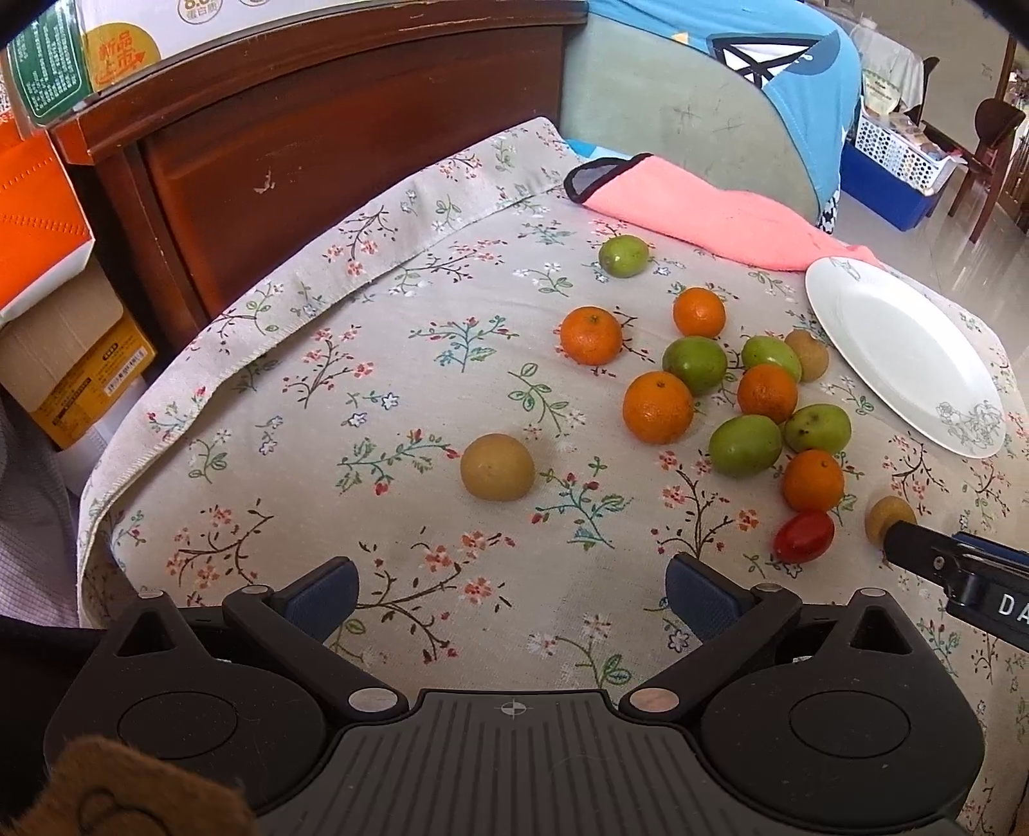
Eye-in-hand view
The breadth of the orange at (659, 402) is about 33 millimeters.
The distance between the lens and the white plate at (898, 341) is 282 millimeters.
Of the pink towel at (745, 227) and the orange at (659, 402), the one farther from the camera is the pink towel.
